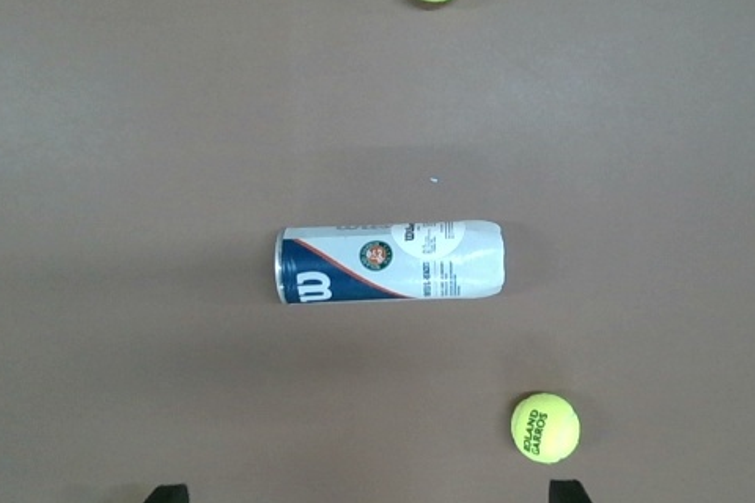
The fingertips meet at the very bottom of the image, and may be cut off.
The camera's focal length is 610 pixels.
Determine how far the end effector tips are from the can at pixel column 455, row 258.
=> 40.2 centimetres
